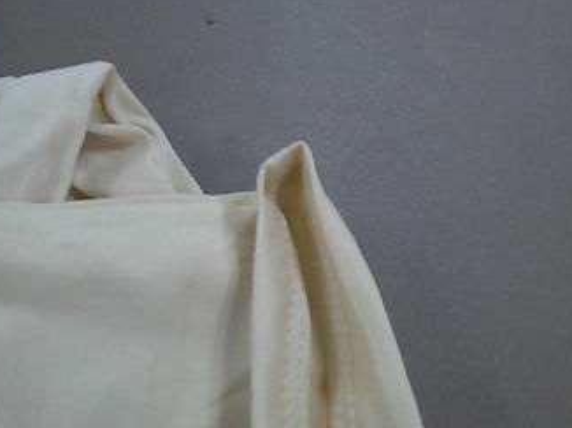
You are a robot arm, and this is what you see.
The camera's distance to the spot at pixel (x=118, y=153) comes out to 22.4 centimeters.
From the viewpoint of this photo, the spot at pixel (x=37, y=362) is 19.2 centimeters away.
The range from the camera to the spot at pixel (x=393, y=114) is 25.1 centimeters.
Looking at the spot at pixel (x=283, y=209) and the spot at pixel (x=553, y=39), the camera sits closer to the spot at pixel (x=283, y=209).
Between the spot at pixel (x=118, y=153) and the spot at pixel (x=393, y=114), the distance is 8.5 centimeters.
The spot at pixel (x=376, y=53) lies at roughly 26.0 centimeters from the camera.
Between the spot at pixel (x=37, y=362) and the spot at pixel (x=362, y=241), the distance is 9.4 centimeters.
